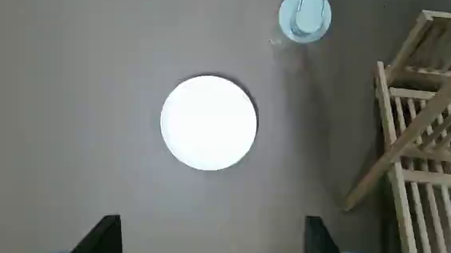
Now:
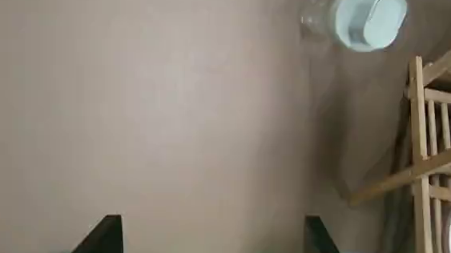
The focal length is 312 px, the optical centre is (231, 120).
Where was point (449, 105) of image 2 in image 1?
[415, 99]
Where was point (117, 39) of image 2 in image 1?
[118, 74]
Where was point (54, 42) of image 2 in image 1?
[66, 82]
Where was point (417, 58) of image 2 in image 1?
[379, 62]
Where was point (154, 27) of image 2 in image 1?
[148, 61]
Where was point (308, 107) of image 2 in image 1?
[290, 118]
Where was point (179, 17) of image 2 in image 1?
[168, 50]
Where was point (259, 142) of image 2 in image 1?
[249, 155]
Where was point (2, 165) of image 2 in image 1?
[18, 199]
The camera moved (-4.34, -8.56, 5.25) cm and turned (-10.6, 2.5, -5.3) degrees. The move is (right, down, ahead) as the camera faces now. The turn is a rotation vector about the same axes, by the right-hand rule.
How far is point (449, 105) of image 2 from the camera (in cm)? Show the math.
Match in image 1: (415, 99)
Lens distortion: small
Without the rotation = (415, 99) rotated by (10.6, -2.5, 5.3) degrees = (405, 58)
Shift in y = 58 - 105 = -47 px
Pixels from centre = 58 - 120 = -62 px
Depth = (focal length * move down - pixels from centre * move ahead) / shift = (312 * (-8.56) - (-62) * 5.25) / (-47) = (-2670.72 - (-325.5)) / (-47) = -2345.22 / (-47) = 49.9 cm
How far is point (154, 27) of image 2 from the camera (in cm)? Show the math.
Match in image 1: (148, 61)
Lens distortion: small
Without the rotation = (148, 61) rotated by (10.6, -2.5, 5.3) degrees = (137, -12)
Shift in y = -12 - 27 = -39 px
Pixels from centre = -12 - 120 = -132 px
Depth = (focal length * move down - pixels from centre * move ahead) / shift = (312 * (-8.56) - (-132) * 5.25) / (-39) = (-2670.72 - (-693)) / (-39) = -1977.72 / (-39) = 50.7 cm
